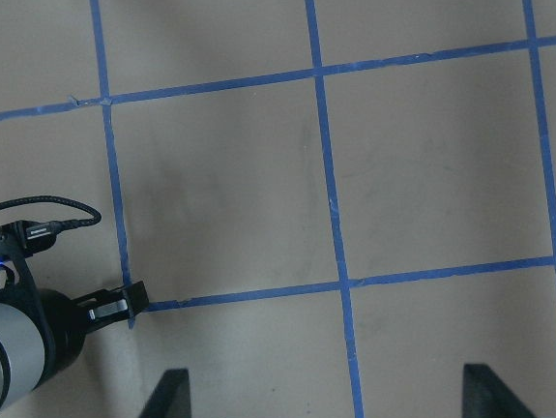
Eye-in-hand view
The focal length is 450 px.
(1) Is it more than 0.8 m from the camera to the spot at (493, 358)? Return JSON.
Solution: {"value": false}
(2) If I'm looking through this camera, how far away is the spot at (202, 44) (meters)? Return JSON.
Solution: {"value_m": 0.511}
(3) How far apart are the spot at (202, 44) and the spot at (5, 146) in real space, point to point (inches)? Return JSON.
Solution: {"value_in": 10.1}
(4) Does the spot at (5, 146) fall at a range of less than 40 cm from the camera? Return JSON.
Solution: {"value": false}
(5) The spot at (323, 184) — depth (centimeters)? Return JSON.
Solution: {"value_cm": 50.4}
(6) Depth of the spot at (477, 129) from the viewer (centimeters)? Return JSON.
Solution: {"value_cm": 49.3}
